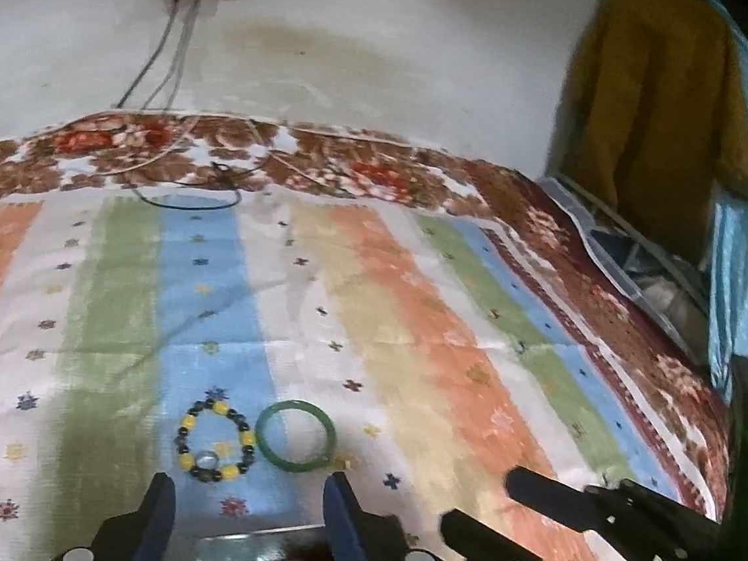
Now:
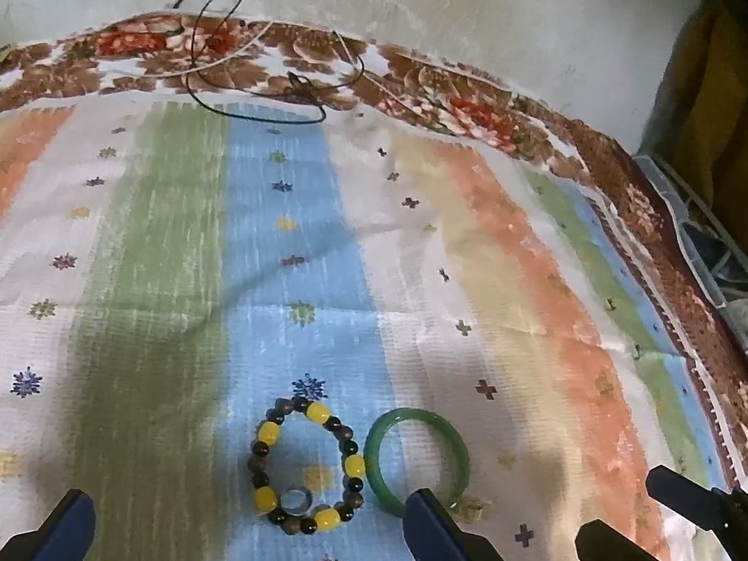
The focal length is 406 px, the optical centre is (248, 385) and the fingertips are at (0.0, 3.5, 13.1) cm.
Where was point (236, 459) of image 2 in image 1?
[168, 440]
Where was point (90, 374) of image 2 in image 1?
[70, 394]
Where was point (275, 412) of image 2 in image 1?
[193, 409]
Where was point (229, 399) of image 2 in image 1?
[162, 403]
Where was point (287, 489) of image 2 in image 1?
[201, 455]
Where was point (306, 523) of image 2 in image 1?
[215, 474]
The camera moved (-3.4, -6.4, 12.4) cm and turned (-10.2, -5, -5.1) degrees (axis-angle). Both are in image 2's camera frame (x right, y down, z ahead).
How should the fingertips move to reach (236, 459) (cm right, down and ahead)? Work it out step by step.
In image 1: (168, 440)
Lens distortion: small
With the camera's turn undone = (168, 440) rotated by (10.2, 5, 5.1) degrees = (203, 362)
Disparity in y = 362 − 459 = -97 px
Pixels from centre = 362 − 385 = -23 px
Depth = (focal length × move down − pixels from centre × move ahead) / disparity = (406 × (-6.4) − (-23) × 12.4) / (-97) = (-2598.4 − (-285.2)) / (-97) = -2313.2 / (-97) = 23.8 cm
Right of the camera = (x − centre x) × depth / focal length = (236 − 248) × 23.8 / 406 = -0.7 cm
Down from the camera = (y − centre y) × depth / focal length = (459 − 385) × 23.8 / 406 = 4.3 cm
Offset = (right, down, depth) − fingertips = (-0.7, 4.3, 23.8) − (0.0, 3.5, 13.1) = (-0.7, 0.8, 10.7) cm
Would the fingertips close on that exact spot? no
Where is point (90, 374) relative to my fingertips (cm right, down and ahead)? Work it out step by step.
In image 1: (70, 394)
Lens distortion: small
With the camera's turn undone = (70, 394) rotated by (10.2, 5, 5.1) degrees = (112, 308)
Disparity in y = 308 − 374 = -66 px
Pixels from centre = 308 − 385 = -77 px
Depth = (focal length × move down − pixels from centre × move ahead) / disparity = (406 × (-6.4) − (-77) × 12.4) / (-66) = (-2598.4 − (-954.8)) / (-66) = -1643.6 / (-66) = 24.9 cm
Right of the camera ≈ -10.2 cm
Down from the camera ≈ -0.7 cm
Offset = (right, down, depth) − fingertips = (-10.2, -0.7, 24.9) − (0.0, 3.5, 13.1) = (-10.2, -4.2, 11.8) cm
Would the fingertips close on that exact spot? no
